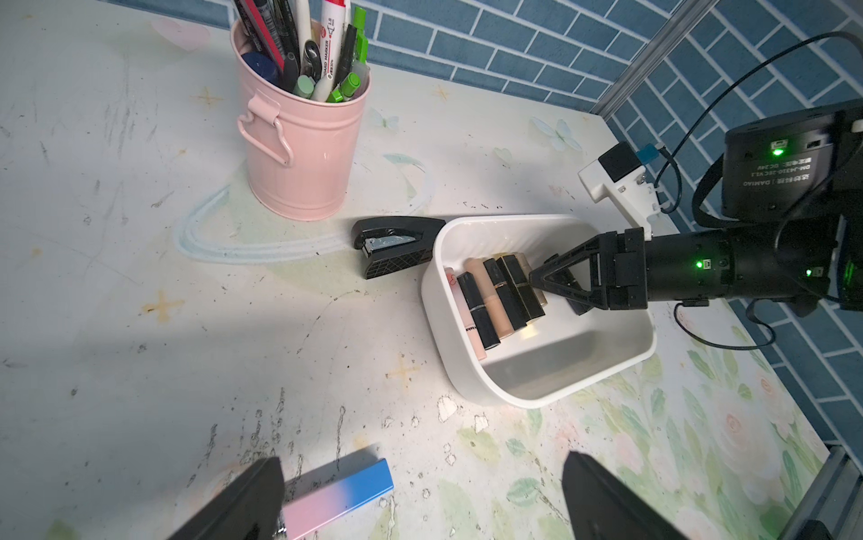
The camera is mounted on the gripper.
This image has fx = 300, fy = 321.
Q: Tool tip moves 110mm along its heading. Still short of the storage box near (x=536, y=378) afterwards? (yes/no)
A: Yes
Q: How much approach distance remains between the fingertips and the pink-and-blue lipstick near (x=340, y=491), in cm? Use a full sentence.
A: Along the tool axis, the pink-and-blue lipstick near (x=340, y=491) sits beyond the tool tip by 5.9cm.
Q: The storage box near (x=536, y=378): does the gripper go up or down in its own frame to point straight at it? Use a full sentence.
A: In the end effector's frame, the vertical direction toward the storage box near (x=536, y=378) is down.
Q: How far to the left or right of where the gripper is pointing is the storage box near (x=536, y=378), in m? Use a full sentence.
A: The lateral offset of the storage box near (x=536, y=378) from the gripper fingertips is 0.119m to the right.
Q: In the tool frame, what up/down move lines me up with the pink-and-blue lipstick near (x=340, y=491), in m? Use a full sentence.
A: In the tool frame, the vertical correction needed to align with the pink-and-blue lipstick near (x=340, y=491) is 0.111m down.
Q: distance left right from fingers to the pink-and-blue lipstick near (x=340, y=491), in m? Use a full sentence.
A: The lateral shift required before the jaws line up with the pink-and-blue lipstick near (x=340, y=491) is 0.053m to the left.
